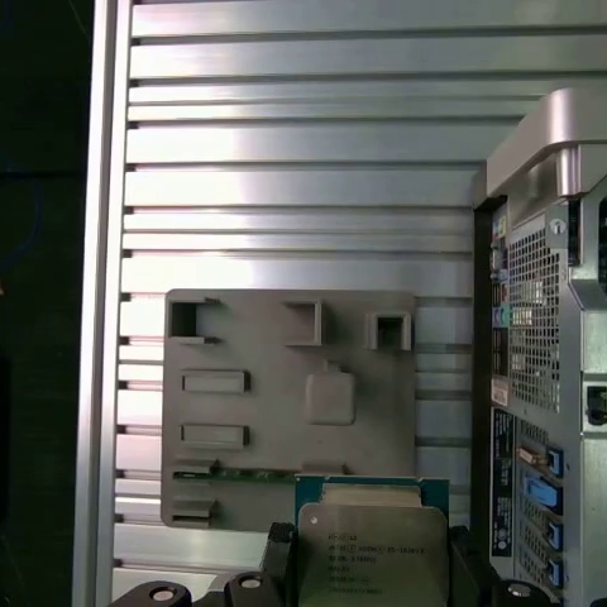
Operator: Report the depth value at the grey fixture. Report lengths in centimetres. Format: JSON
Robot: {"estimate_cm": 42.8}
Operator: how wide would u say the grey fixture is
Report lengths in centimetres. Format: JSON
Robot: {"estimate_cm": 21.8}
